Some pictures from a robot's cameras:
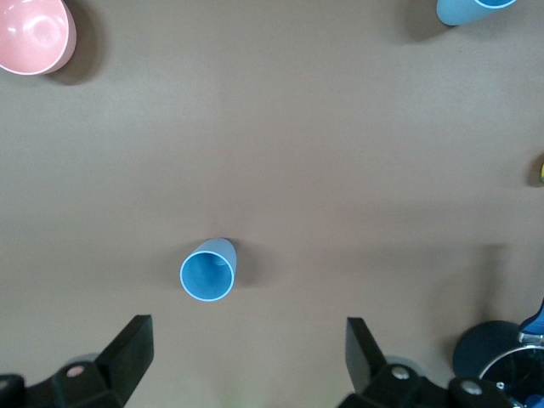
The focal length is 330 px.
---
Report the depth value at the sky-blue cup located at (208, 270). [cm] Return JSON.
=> {"result_cm": 54.4}
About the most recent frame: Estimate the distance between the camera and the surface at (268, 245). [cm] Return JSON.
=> {"result_cm": 57.3}
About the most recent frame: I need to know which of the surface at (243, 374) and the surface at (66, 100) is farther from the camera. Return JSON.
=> {"result": "surface at (243, 374)"}
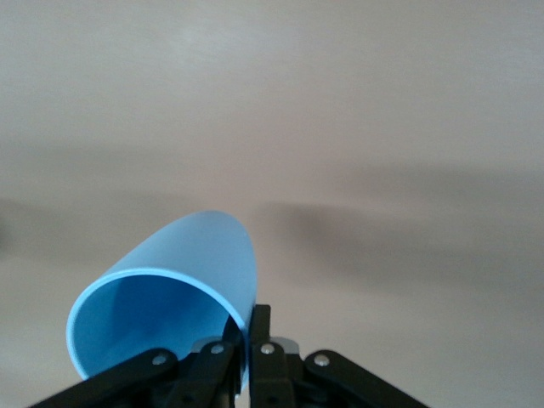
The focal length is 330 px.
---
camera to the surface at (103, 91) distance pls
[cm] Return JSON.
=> {"result_cm": 33.4}
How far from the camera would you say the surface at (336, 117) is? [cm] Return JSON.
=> {"result_cm": 31.0}
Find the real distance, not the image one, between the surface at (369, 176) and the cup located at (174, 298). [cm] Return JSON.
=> {"result_cm": 21.8}
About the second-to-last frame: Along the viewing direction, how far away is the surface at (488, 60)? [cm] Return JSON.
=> {"result_cm": 50.8}
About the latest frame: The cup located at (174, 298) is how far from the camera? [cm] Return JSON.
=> {"result_cm": 18.7}
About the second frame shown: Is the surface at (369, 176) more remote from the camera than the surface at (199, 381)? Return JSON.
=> {"result": true}
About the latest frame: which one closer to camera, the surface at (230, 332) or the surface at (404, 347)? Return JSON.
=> {"result": "surface at (230, 332)"}
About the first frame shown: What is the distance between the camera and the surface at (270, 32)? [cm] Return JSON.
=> {"result_cm": 50.3}
